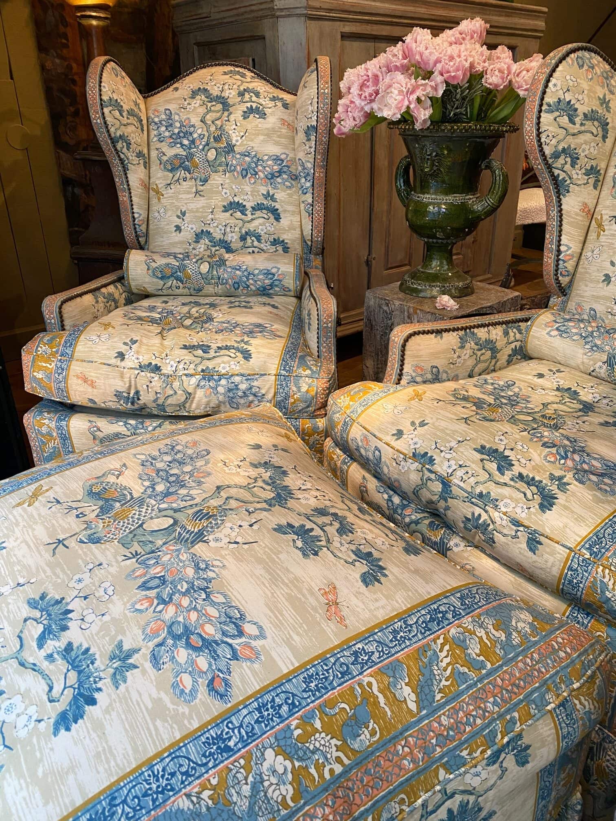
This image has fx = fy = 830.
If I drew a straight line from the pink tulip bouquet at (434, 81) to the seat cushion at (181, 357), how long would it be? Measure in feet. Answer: 2.6
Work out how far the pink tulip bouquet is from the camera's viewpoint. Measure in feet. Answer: 5.7
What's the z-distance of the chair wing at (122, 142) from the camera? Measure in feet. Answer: 6.8
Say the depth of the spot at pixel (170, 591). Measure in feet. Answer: 3.6
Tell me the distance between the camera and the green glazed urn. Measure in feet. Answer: 6.3
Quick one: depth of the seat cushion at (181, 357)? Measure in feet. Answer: 5.9
